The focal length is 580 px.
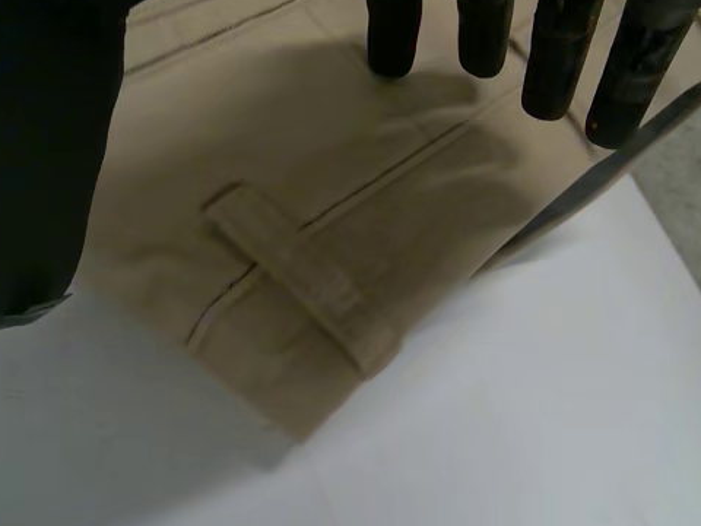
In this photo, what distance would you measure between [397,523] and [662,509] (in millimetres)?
214

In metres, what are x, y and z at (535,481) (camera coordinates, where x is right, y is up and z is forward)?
(0.110, -0.131, 0.335)

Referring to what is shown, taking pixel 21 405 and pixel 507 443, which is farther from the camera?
pixel 507 443

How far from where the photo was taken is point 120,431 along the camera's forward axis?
253mm

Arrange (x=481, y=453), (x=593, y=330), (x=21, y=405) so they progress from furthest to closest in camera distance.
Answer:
(x=593, y=330)
(x=481, y=453)
(x=21, y=405)

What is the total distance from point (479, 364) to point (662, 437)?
0.173 metres

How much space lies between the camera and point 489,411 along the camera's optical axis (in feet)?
1.115

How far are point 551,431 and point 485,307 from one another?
3.49 inches

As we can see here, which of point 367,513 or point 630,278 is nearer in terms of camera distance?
point 367,513

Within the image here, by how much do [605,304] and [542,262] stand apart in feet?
0.214

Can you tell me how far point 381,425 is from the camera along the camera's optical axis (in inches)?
11.93

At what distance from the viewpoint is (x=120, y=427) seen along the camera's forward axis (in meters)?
0.253

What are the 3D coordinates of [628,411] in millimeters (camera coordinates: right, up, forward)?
(200, -107, 403)

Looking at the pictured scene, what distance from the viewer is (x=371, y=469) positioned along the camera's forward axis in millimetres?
290

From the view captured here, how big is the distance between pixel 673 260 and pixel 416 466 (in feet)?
1.295

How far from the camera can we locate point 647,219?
562 millimetres

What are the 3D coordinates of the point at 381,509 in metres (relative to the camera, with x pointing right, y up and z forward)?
(0.016, -0.124, 0.285)

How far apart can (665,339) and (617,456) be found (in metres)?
0.136

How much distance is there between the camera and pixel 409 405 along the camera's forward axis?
31.6cm

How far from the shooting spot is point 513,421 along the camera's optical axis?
34.6 centimetres

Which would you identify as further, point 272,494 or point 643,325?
point 643,325

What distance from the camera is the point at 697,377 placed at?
1.527ft

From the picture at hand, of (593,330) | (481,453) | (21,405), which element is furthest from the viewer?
(593,330)
